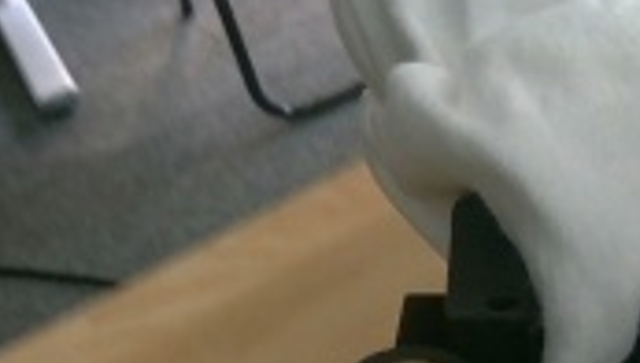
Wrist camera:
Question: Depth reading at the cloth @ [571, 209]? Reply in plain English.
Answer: Measured from the camera, the cloth @ [571, 209] is 9 cm away.

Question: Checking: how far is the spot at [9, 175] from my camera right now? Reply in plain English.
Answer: From the viewpoint of this photo, the spot at [9, 175] is 144 cm away.

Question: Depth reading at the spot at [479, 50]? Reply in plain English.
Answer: From the lens, the spot at [479, 50] is about 10 cm away.

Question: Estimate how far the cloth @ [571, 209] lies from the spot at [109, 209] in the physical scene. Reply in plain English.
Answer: The estimated distance from the cloth @ [571, 209] to the spot at [109, 209] is 130 cm.

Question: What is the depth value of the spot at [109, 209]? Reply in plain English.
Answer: The spot at [109, 209] appears at a camera distance of 134 cm.

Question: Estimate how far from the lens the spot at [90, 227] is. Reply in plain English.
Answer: The camera sees the spot at [90, 227] at a depth of 131 cm.

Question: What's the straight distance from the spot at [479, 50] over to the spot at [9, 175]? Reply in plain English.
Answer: The spot at [479, 50] and the spot at [9, 175] sit about 143 cm from each other.

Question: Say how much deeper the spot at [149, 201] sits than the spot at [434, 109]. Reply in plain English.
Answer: How much farther the spot at [149, 201] is than the spot at [434, 109] from the camera: 123 cm.

